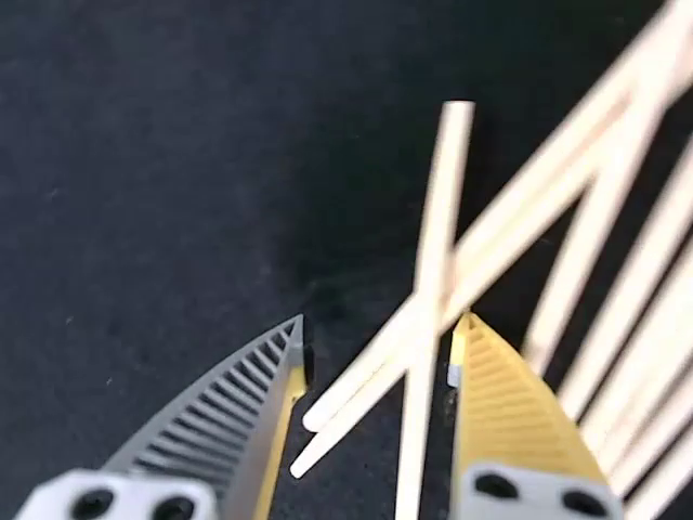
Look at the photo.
- Is the point at column 580, row 102 nearer the camera than the point at column 39, row 327, or is it the reverse? Answer in a sentence.
- Of the point at column 580, row 102 and the point at column 39, row 327, the one in front from the camera's view is the point at column 580, row 102.
- Where along the depth axis is the point at column 453, row 65, counting from the camera, in millimeters? No need to be exact. Answer in a sentence.
- The camera sees the point at column 453, row 65 at a depth of 104 millimetres.
- Report the depth value at the point at column 222, row 420. Measure in millimeters. No need to be exact. Answer in a sentence.
- The z-distance from the camera to the point at column 222, row 420 is 91 millimetres.
- Can you estimate how far the point at column 417, row 64 is from the point at column 460, row 104, in millimeters? No need to be exact. Answer in a sentence.
- The distance separating the point at column 460, row 104 and the point at column 417, row 64 is roughly 13 millimetres.
- depth from camera for the point at column 417, row 64
Measure in millimeters. No need to be exact. Answer in a sentence.
- Seen from the camera, the point at column 417, row 64 lies at a depth of 105 millimetres.
- Distance between the point at column 580, row 102 and the point at column 514, row 244 please
Measure in millimeters. No need to be exact. Answer in a sentence.
- A string stretched from the point at column 580, row 102 to the point at column 514, row 244 would measure 32 millimetres.
- Would you say the point at column 460, row 104 lies more than 59 millimetres from where the camera is? (yes/no)
- Yes.
